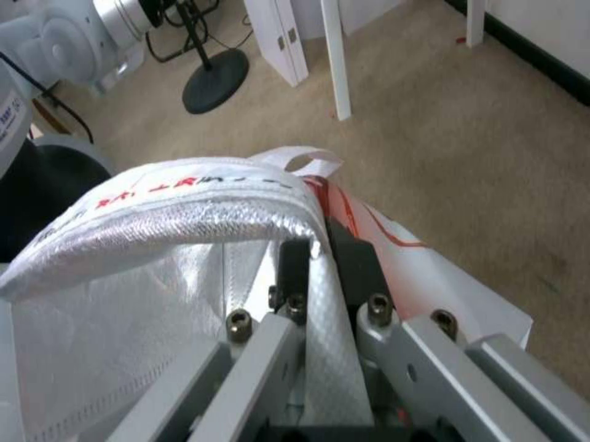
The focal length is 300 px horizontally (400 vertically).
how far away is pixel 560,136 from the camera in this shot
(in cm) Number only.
81.9
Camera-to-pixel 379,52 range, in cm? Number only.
128.4
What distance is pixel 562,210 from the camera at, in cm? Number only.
72.6
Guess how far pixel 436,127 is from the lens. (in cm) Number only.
98.6
